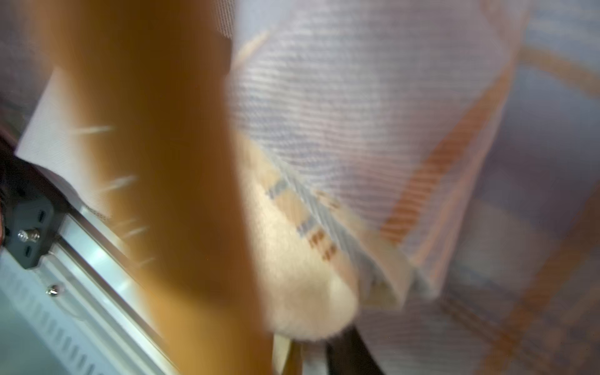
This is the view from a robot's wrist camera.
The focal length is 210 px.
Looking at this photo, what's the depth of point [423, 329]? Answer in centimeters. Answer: ~10.1 cm
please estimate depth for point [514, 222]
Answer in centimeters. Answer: ~9.0 cm
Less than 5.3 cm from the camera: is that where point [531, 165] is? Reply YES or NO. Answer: NO
